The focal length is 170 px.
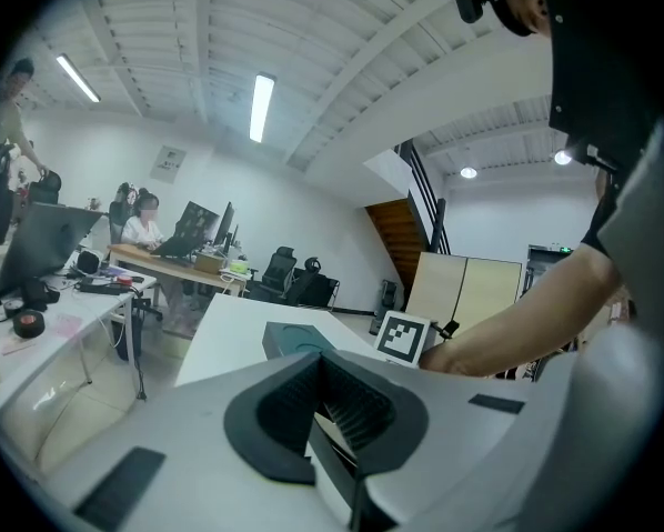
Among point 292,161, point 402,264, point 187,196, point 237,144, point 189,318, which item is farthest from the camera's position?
point 402,264

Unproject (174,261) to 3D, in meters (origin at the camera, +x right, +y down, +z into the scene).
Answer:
(-1.212, -0.037, 1.003)

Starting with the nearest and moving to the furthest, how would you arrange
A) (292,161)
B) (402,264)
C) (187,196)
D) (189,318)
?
1. (189,318)
2. (187,196)
3. (292,161)
4. (402,264)

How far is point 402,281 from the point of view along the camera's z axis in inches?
243.35

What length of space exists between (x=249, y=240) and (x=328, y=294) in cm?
214.4

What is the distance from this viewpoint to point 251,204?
3200 millimetres

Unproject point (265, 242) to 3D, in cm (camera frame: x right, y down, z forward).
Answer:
(-144.0, -51.4, 348.6)

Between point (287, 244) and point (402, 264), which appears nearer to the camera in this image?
point (287, 244)

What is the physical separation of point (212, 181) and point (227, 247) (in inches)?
86.10

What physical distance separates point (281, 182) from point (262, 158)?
0.70 meters

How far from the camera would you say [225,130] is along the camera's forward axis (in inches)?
101.27

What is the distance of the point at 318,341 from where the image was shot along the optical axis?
1.448ft

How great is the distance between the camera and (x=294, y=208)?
3.76 metres

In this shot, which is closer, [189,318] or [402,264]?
[189,318]

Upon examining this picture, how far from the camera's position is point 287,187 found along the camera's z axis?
358.5cm

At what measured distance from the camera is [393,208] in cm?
414.8

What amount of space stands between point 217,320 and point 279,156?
4.04 metres

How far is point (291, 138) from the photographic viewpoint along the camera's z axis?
9.017ft

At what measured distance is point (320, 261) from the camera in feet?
14.10

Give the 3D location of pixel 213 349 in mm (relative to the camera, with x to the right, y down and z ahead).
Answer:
(-296, 211, 341)

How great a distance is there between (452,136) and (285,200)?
570.5 cm

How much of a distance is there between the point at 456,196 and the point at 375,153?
645.3 centimetres

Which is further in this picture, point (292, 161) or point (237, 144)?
point (292, 161)
